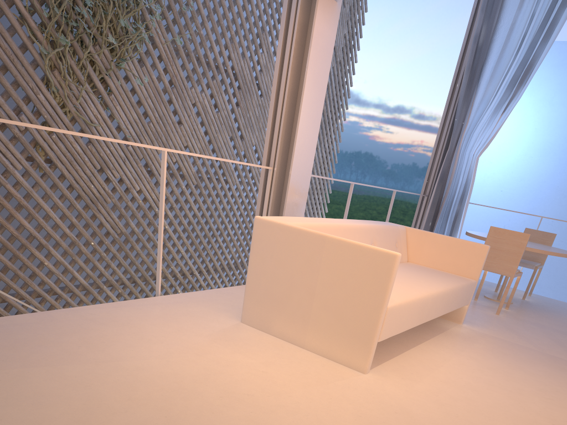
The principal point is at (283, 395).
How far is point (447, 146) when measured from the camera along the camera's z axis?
320 centimetres

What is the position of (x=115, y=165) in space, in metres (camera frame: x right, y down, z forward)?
(-1.08, -1.48, 2.94)

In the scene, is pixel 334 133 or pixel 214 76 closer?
pixel 214 76

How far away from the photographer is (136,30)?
2755mm

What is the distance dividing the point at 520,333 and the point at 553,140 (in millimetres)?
7786

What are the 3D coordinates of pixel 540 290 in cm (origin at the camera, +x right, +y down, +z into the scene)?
(477, -195, 846)

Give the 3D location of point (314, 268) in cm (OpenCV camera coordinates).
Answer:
(9, -38, 134)

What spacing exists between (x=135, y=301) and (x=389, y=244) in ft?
3.56

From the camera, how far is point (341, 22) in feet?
14.9

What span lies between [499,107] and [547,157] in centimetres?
628

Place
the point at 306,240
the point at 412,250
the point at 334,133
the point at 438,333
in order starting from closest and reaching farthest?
the point at 306,240, the point at 438,333, the point at 412,250, the point at 334,133

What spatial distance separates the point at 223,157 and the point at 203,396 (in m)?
3.38

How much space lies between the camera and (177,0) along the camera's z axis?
2914 millimetres

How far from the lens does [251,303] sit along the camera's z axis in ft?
4.99

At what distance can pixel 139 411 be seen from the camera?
94cm

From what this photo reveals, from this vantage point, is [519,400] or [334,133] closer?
[519,400]

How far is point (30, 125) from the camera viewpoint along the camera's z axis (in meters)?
1.15

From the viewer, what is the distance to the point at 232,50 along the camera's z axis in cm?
343

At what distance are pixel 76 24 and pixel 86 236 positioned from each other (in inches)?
42.8

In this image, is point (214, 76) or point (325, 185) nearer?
point (214, 76)

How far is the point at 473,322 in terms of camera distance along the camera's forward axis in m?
2.14

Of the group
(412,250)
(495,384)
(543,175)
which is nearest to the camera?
(495,384)

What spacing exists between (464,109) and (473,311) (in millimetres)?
1576
